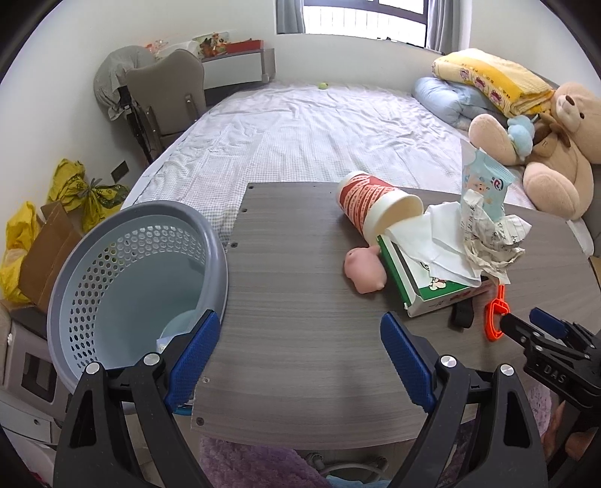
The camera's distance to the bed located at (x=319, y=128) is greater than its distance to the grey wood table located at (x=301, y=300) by 0.471 metres.
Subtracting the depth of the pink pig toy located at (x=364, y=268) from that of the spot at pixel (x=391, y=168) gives 0.322 metres.
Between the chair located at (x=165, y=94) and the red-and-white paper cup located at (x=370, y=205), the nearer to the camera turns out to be the red-and-white paper cup.
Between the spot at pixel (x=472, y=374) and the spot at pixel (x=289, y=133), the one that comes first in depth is the spot at pixel (x=472, y=374).
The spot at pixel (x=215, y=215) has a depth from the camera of 0.419 metres.
